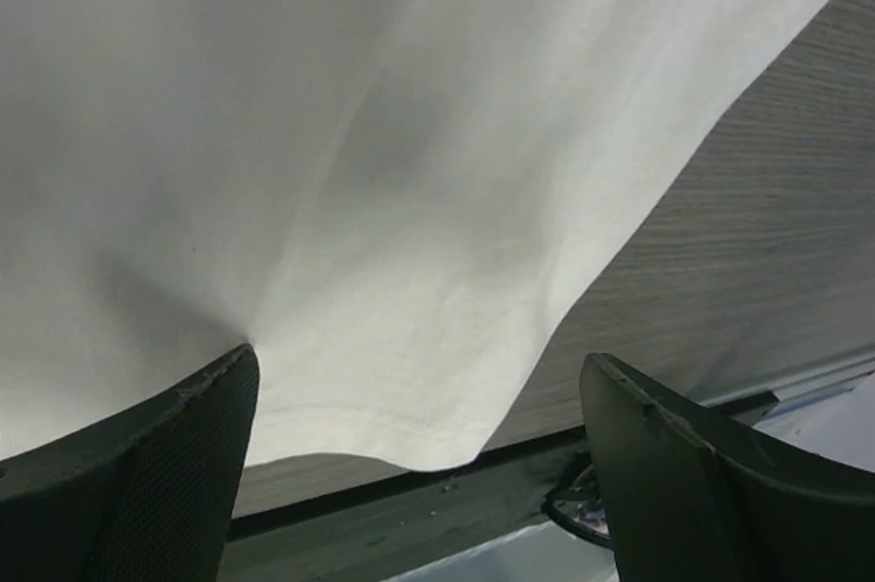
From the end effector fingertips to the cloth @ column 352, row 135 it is 55mm.
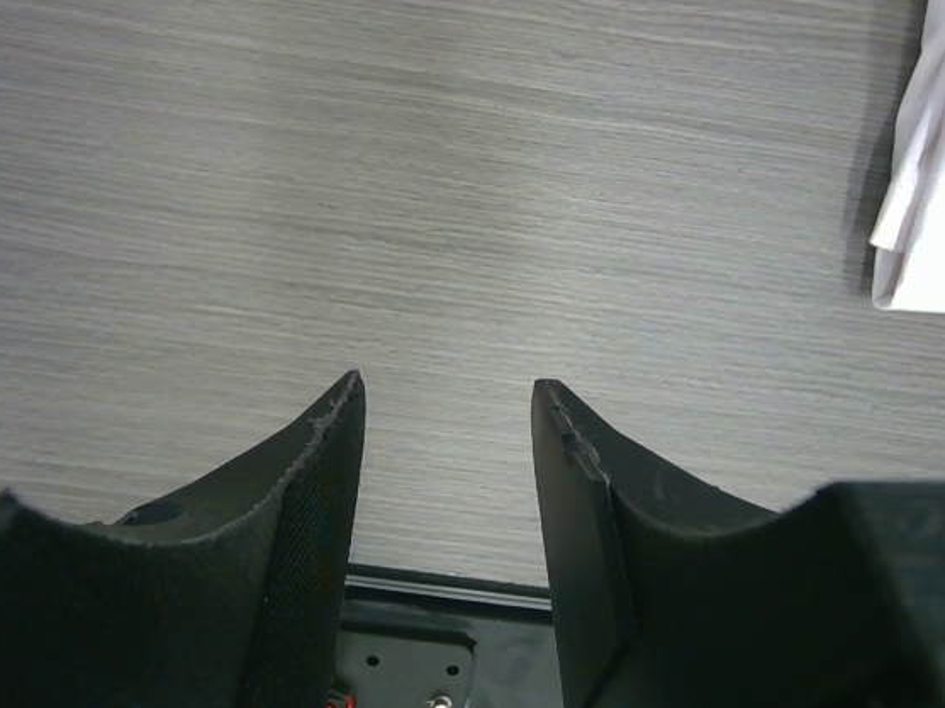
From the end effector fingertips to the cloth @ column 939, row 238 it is 229mm.
